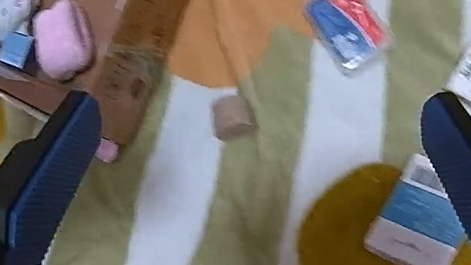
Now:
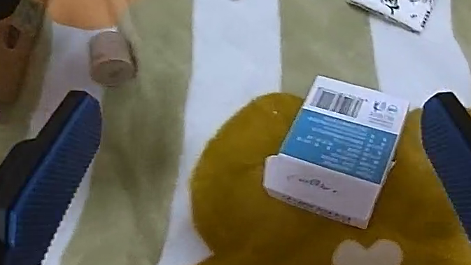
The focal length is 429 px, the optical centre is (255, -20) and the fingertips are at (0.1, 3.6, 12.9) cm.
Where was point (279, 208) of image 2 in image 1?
[372, 260]
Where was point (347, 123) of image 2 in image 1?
[436, 196]
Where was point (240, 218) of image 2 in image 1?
out of view
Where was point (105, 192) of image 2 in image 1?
[221, 235]
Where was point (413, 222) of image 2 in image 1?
out of view
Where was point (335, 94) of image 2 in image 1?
[427, 170]
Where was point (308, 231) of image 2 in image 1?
out of view
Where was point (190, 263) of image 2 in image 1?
out of view
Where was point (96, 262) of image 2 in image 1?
out of view
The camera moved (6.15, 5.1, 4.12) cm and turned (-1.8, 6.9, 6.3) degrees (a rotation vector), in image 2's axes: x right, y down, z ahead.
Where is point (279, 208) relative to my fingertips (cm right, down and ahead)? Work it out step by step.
Match in image 1: (372, 260)
Lens distortion: too large to triangulate
Estimated depth ≈ 23.5 cm
Right of the camera ≈ 1.5 cm
Down from the camera ≈ 13.9 cm
From the fingertips = (right, down, depth) − fingertips = (1.5, 13.9, 23.5) − (0.1, 3.6, 12.9) = (1.4, 10.3, 10.6) cm
Between the fingers? no
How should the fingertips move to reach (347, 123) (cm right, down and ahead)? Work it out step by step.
Match in image 1: (436, 196)
Lens distortion: too large to triangulate
Estimated depth ≈ 24.5 cm
Right of the camera ≈ 5.6 cm
Down from the camera ≈ 8.7 cm
From the fingertips = (right, down, depth) − fingertips = (5.6, 8.7, 24.5) − (0.1, 3.6, 12.9) = (5.5, 5.1, 11.6) cm
Between the fingers? no
